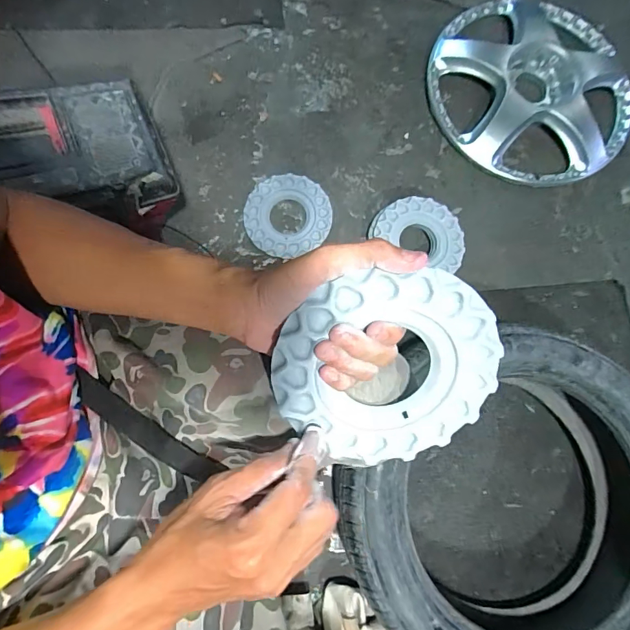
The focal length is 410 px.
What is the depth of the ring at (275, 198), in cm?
80.2
